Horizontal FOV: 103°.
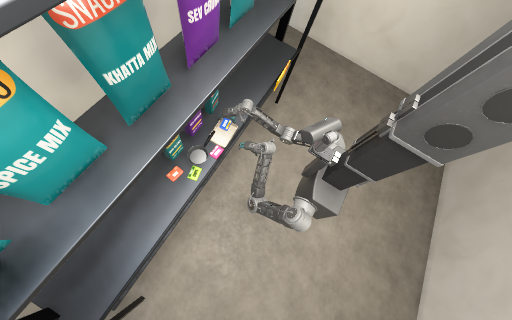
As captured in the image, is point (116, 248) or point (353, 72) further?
point (353, 72)

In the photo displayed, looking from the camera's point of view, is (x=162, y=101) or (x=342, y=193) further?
(x=342, y=193)

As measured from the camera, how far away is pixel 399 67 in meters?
2.97

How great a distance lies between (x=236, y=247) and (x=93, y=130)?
1.68m

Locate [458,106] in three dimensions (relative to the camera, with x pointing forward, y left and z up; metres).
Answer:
(0.407, -0.402, 0.106)

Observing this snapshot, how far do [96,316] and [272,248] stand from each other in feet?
4.69

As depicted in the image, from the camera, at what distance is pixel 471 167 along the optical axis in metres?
2.44

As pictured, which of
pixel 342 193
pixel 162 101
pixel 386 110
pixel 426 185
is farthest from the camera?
pixel 386 110

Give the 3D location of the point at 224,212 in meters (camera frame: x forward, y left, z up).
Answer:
(2.117, 0.325, -0.541)

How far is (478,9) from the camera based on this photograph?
7.071 feet

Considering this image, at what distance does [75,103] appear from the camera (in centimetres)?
78.5

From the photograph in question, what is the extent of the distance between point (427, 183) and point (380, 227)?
98.6cm

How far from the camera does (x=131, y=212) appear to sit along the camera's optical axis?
1.21 meters

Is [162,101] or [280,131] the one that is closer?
[162,101]

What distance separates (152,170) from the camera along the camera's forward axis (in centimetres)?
131.3

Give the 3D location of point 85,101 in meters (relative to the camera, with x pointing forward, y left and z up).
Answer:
(0.817, 0.679, 0.233)

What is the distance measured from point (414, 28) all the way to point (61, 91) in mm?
3499

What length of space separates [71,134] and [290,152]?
7.140 ft

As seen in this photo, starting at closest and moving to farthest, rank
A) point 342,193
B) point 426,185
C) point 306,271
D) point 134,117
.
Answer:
point 134,117 < point 342,193 < point 306,271 < point 426,185

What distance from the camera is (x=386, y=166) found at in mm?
664

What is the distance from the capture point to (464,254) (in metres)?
2.00

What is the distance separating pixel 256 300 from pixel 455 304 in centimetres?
178.9

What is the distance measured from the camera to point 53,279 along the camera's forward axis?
1042 millimetres
